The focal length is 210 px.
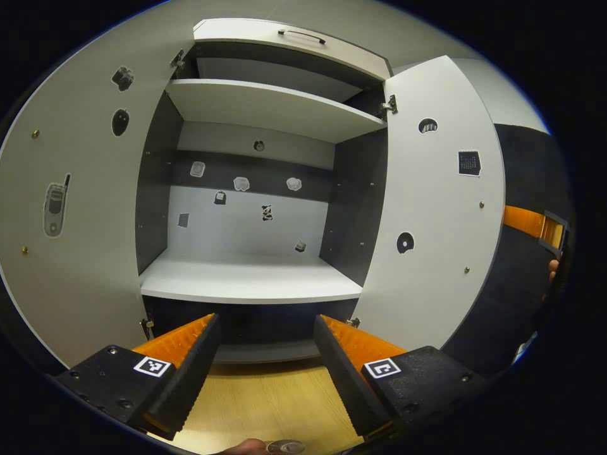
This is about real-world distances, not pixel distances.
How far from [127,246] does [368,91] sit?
2.266 ft

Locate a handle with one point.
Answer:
(302, 35)

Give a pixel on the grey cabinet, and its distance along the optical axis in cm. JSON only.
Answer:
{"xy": [252, 277], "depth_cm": 40.0}

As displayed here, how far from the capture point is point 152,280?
0.921 feet

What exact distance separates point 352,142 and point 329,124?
0.105 meters

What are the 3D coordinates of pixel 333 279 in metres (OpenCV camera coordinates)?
(0.072, 0.134, 0.448)

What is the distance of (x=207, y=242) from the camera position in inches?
21.45

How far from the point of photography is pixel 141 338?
21.3cm

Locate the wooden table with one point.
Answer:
(266, 404)

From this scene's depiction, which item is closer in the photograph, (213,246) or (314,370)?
(314,370)

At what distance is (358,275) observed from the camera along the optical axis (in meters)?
0.435

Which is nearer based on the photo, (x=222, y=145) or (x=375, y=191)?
(x=375, y=191)

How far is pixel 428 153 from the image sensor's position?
0.285m

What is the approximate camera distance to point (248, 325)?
45.1cm

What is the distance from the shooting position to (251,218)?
576 mm

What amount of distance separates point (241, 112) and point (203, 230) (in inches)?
15.33

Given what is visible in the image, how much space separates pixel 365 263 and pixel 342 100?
1.922 feet

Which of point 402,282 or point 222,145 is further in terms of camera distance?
point 222,145

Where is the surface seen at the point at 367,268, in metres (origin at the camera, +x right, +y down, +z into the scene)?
(0.138, 0.098, 0.411)

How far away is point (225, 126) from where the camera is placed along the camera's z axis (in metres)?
0.487
